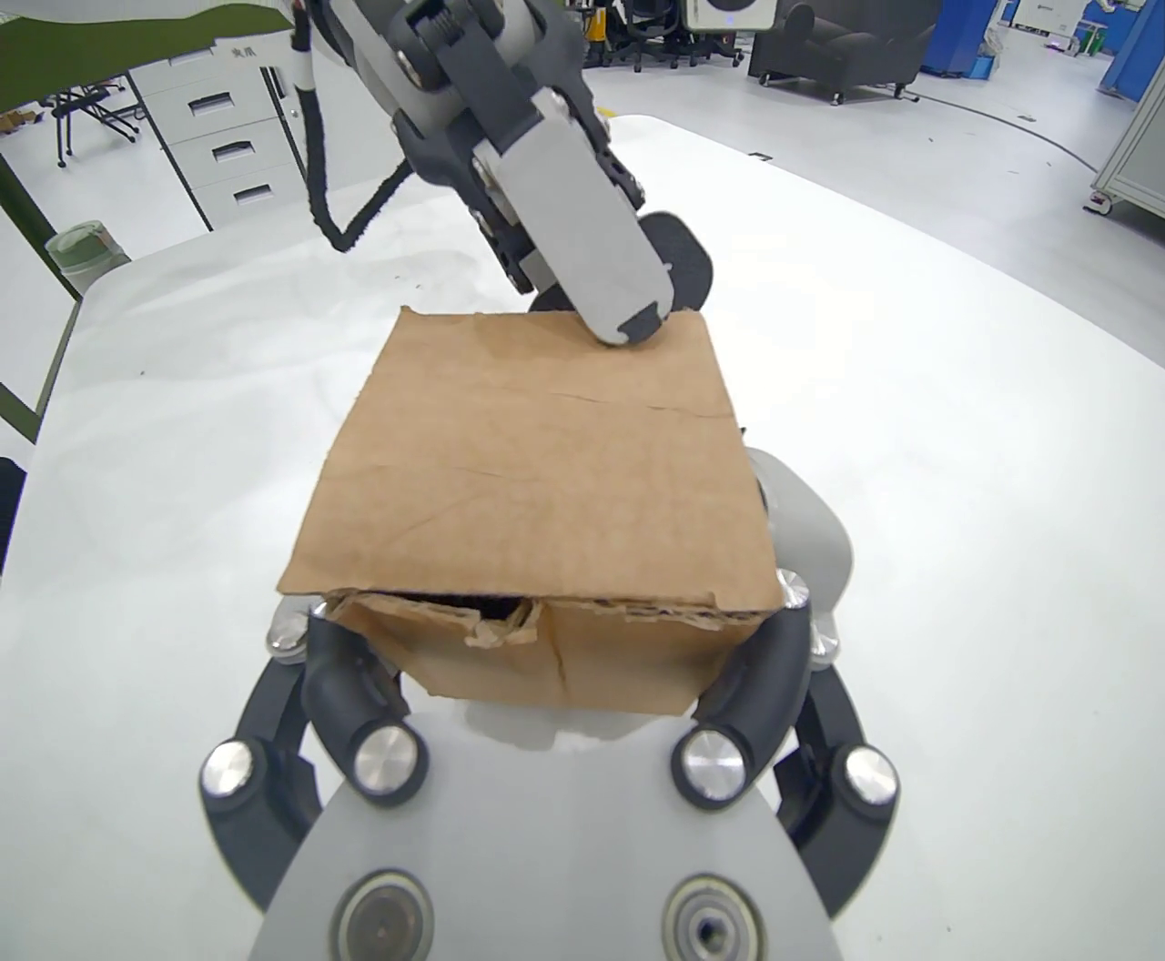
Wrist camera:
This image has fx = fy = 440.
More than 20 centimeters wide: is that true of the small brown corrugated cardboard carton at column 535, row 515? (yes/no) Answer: No.
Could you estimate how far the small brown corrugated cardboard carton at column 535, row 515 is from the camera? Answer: Estimated at 7.8 centimeters.
